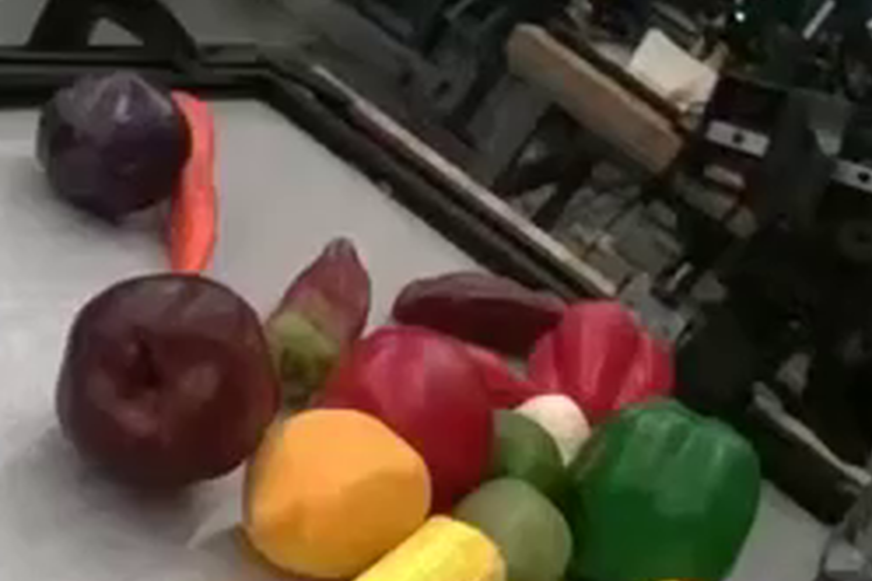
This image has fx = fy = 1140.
Which way must the dark red pepper @ column 600, row 358 move to reach the dark red apple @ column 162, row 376, left or right?
left
Ignoring horizontal offset, is the dark red pepper @ column 600, row 358 down or up from the green pepper @ column 670, row 488 in the frame?
up
Someone wants to drag the dark red apple to the green pepper @ column 670, row 488. Do they drag it right or left in the picture?
right
For moving the dark red apple to the green pepper @ column 670, row 488, state the direction in the image: up or down.
down
Is the dark red apple skinnier than 20 cm?
Yes.
Okay, so there's the dark red pepper @ column 600, row 358. Is the dark red apple farther from the camera than that, or closer?
closer
